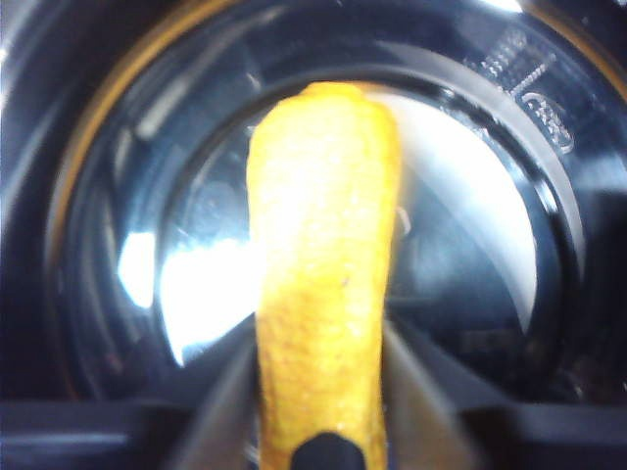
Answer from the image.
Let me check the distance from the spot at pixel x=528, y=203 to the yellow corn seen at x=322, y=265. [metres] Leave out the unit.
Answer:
0.099
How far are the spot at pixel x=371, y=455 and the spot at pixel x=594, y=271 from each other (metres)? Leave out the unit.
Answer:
0.104
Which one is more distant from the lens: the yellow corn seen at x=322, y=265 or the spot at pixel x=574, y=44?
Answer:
spot at pixel x=574, y=44
